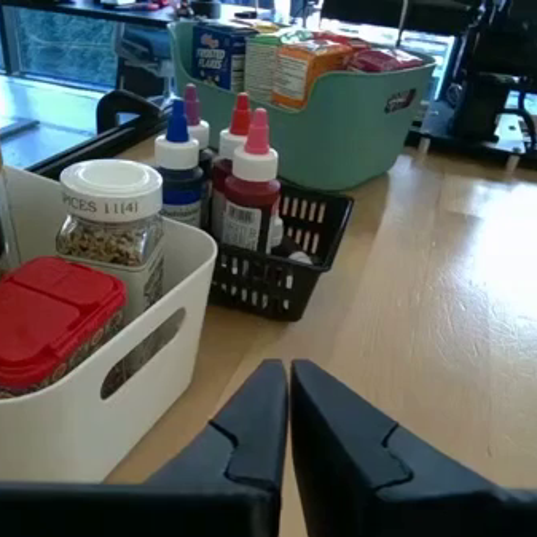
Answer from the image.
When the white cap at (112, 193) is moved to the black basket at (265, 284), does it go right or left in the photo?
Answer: right
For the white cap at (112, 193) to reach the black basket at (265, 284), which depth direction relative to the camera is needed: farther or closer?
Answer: farther
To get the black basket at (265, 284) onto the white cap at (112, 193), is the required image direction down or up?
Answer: up
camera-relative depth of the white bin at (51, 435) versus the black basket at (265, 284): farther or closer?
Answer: closer
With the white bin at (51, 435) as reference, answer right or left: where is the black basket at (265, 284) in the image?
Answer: right
